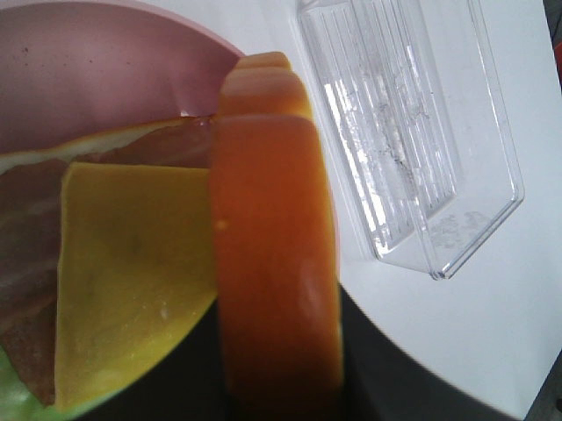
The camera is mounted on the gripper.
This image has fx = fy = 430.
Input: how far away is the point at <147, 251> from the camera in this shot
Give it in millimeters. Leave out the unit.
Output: 162
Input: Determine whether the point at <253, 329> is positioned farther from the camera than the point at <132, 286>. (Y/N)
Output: N.
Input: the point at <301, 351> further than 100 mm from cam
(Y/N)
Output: N.
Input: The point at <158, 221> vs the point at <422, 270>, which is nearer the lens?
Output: point at <158, 221>
